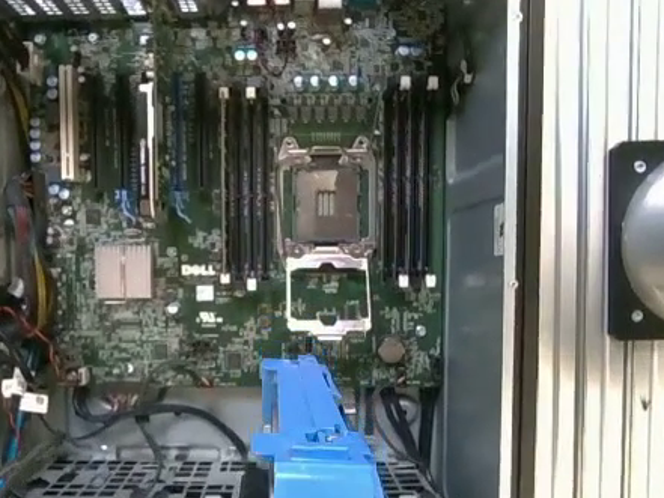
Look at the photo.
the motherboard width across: 12 inches
